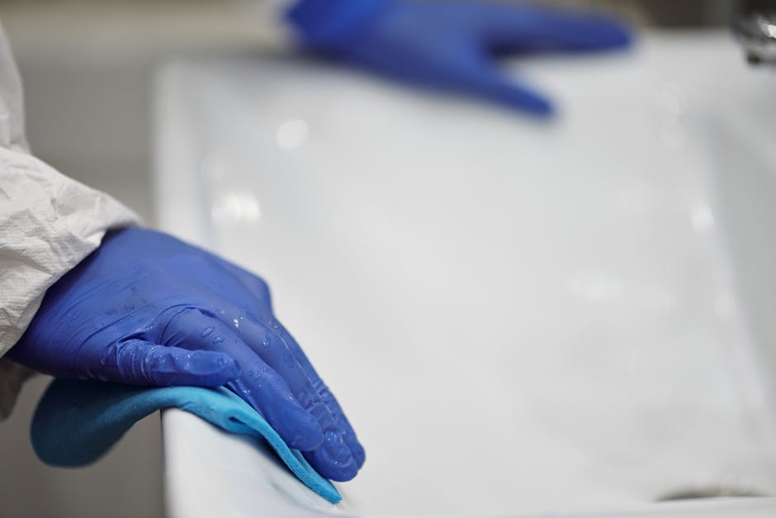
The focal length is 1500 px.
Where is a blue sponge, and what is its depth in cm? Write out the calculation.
Position in the image: (122, 406)
Edges: (35, 411), (333, 486)
Apparent span = √((333 - 35)² + (486 - 411)²) = 307 px
Actual span ≈ 14.8 cm
Distance from the camera = focal length · actual span / apparent span = 1500 · 14.8 / 307 = 72.3 cm
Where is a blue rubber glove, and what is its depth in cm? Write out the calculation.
Position in the image: (186, 339)
Edges: (60, 280), (362, 449)
Apparent span = √((362 - 60)² + (449 - 280)²) = 346 px
Actual span ≈ 16.6 cm
Distance from the camera = focal length · actual span / apparent span = 1500 · 16.6 / 346 = 72.0 cm
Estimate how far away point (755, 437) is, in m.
0.94
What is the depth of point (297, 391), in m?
0.72
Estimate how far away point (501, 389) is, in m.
0.95
